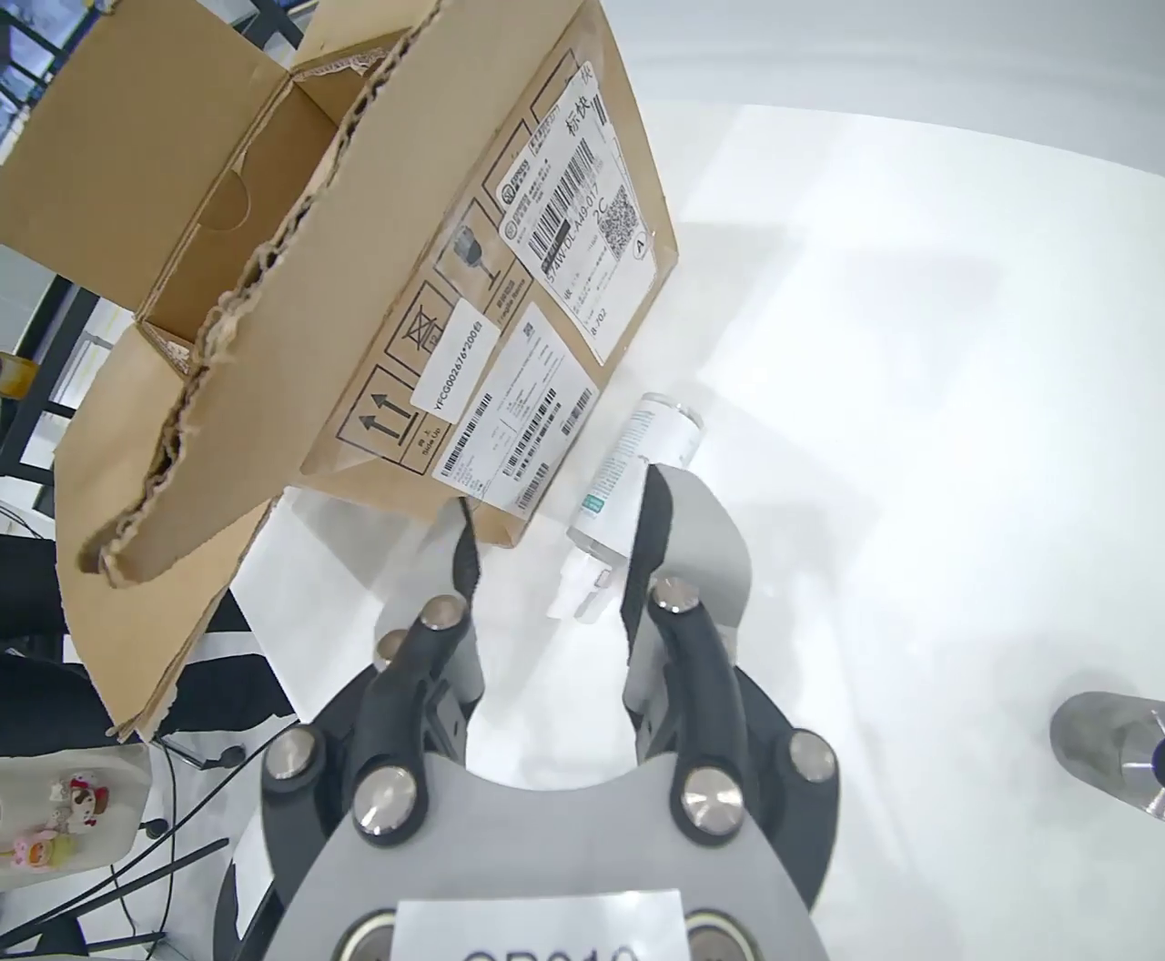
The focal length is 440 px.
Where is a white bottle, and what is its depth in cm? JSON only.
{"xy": [661, 431], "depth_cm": 24.5}
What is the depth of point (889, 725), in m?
0.19
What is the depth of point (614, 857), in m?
0.05
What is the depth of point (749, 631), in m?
0.23
